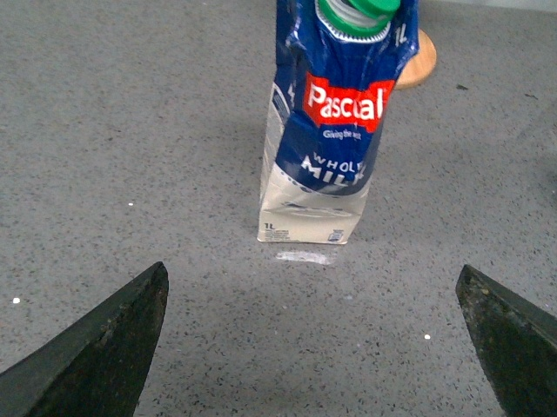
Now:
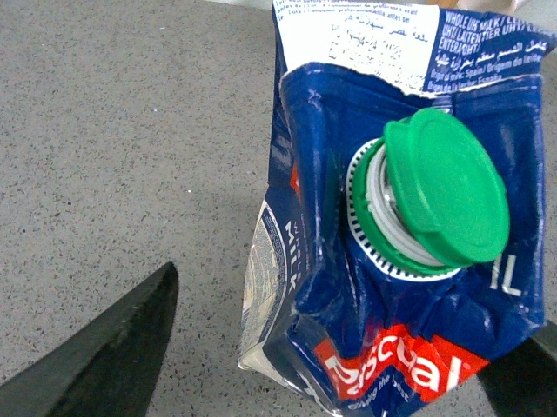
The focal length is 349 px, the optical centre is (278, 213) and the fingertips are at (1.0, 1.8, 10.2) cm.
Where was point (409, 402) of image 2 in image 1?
[362, 139]
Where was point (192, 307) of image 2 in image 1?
[219, 200]
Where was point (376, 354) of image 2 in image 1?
[339, 105]
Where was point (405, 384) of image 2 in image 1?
[358, 129]
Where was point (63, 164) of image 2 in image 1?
[111, 104]
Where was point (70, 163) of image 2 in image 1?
[117, 103]
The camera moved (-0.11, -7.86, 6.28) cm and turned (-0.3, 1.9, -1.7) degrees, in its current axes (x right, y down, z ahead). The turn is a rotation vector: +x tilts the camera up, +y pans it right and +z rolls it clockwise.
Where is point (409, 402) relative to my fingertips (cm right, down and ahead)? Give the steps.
Match in image 1: (362, 139)
Lens distortion: small
With the camera's turn undone = (362, 139) rotated by (0.3, -1.9, 1.7) degrees = (352, 140)
Shift in y = 140 − 402 = -262 px
Pixels from centre = 140 − 213 = -73 px
Depth = (focal length × move down − pixels from centre × move ahead) / shift = (349 × (-7.86) − (-73) × 6.28) / (-262) = (-2743.14 − (-458.44)) / (-262) = -2284.7 / (-262) = 8.7 cm
Right of the camera = (x − centre x) × depth / focal length = (409 − 278) × 8.7 / 349 = 3.3 cm
Down from the camera = (y − centre y) × depth / focal length = (402 − 213) × 8.7 / 349 = 4.7 cm
From the fingertips = (right, down, depth) − fingertips = (3.3, 4.7, 8.7) − (1.0, 1.8, 10.2) = (2.3, 2.9, -1.5) cm
Would the fingertips close on that exact spot? maybe
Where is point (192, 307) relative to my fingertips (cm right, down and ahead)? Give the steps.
Match in image 1: (219, 200)
Lens distortion: small
With the camera's turn undone = (219, 200) rotated by (0.3, -1.9, 1.7) degrees = (207, 196)
Shift in y = 196 − 307 = -111 px
Pixels from centre = 196 − 213 = -17 px
Depth = (focal length × move down − pixels from centre × move ahead) / shift = (349 × (-7.86) − (-17) × 6.28) / (-111) = (-2743.14 − (-106.76)) / (-111) = -2636.38 / (-111) = 23.8 cm
Right of the camera = (x − centre x) × depth / focal length = (192 − 278) × 23.8 / 349 = -5.9 cm
Down from the camera = (y − centre y) × depth / focal length = (307 − 213) × 23.8 / 349 = 6.4 cm
From the fingertips = (right, down, depth) − fingertips = (-5.9, 6.4, 23.8) − (1.0, 1.8, 10.2) = (-6.9, 4.6, 13.6) cm
Would the fingertips close on that exact spot? no
